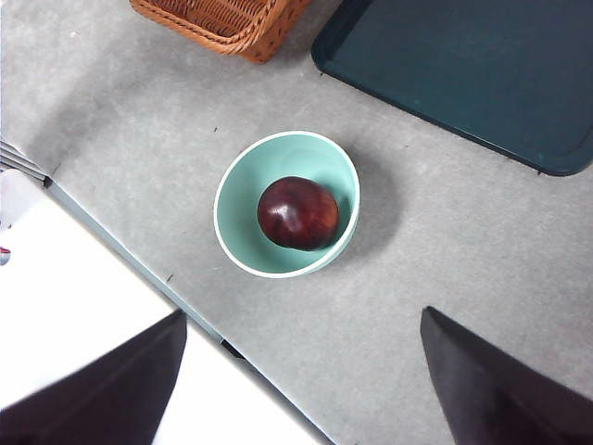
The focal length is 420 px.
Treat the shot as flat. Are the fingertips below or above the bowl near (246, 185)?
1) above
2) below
2
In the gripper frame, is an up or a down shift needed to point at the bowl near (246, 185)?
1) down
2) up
1
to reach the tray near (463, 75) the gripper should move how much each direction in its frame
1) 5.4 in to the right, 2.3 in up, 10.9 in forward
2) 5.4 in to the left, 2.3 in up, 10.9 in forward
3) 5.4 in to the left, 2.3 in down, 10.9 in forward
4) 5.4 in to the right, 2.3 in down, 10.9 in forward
1
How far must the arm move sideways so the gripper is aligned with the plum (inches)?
0.2 in to the left
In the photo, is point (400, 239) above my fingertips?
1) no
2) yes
2
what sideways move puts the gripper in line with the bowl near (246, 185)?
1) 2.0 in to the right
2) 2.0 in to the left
2
